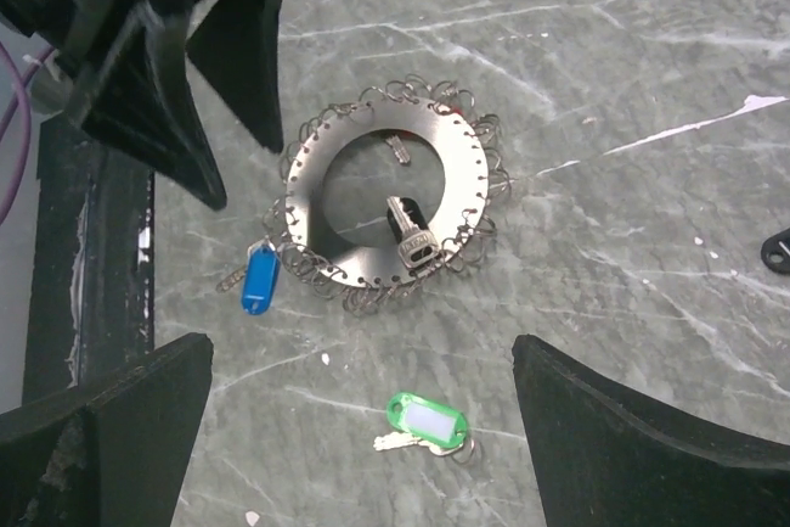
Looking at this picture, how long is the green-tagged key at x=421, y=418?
about 0.05 metres

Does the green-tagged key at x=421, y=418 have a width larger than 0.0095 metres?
yes

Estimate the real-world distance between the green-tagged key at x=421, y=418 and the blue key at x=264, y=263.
about 0.15 metres

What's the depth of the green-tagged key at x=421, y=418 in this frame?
about 0.30 metres

